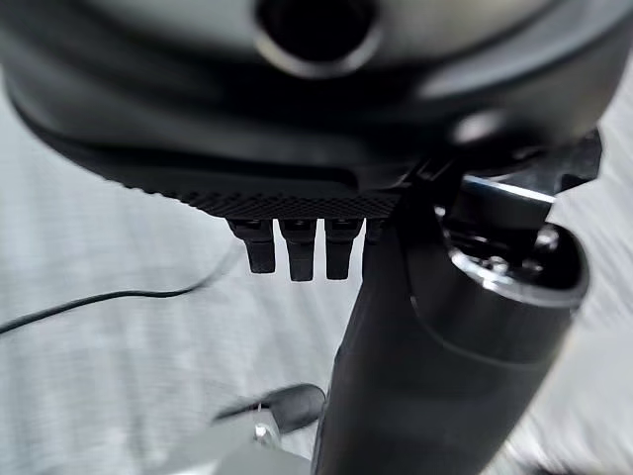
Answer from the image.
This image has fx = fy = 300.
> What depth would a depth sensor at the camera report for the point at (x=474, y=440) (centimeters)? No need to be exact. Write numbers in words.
Eight centimetres.
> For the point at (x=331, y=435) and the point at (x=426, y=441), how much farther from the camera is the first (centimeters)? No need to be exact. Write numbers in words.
Two centimetres.
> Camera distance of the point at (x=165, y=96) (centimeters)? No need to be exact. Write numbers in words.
Five centimetres.
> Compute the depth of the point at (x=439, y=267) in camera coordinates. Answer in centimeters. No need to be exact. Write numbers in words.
Six centimetres.
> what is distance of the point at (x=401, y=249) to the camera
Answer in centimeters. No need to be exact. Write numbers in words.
Seven centimetres.
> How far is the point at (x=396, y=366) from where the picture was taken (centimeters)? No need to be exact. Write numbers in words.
Eight centimetres.
